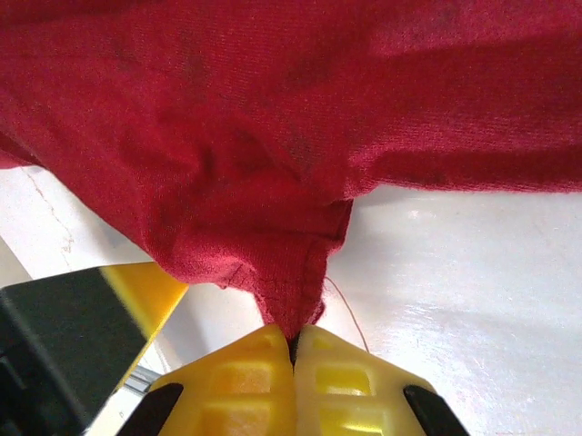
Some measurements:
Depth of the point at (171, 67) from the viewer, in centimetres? About 12.8 centimetres
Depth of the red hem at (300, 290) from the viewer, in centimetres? About 11.4 centimetres
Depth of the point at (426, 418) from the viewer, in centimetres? About 5.4 centimetres
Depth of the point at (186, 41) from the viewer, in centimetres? About 11.8 centimetres
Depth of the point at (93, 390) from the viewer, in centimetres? About 12.8 centimetres
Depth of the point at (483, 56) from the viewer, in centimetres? About 7.8 centimetres
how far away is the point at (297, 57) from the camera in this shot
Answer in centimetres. About 10.0 centimetres
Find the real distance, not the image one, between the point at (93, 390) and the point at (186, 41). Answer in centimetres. About 12.7 centimetres
